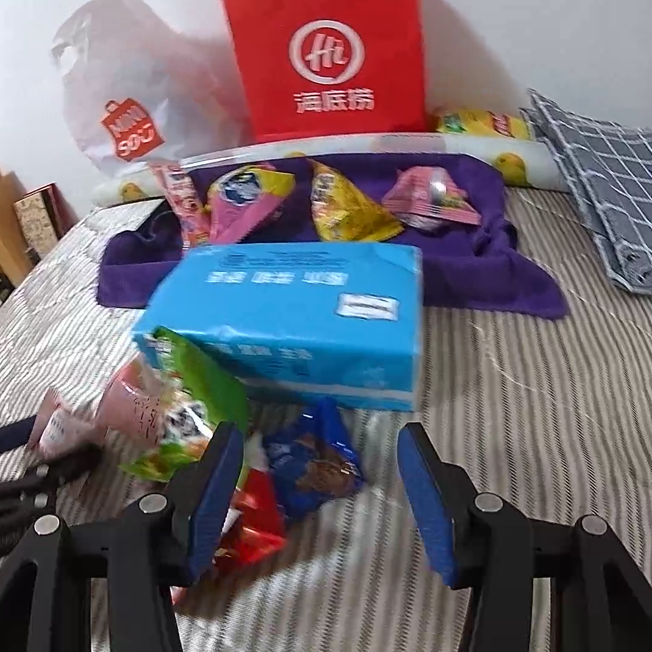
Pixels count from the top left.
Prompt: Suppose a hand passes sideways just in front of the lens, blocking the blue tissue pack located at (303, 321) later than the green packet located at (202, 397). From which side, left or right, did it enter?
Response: left

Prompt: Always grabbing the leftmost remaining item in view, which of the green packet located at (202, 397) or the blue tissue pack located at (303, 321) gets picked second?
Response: the blue tissue pack

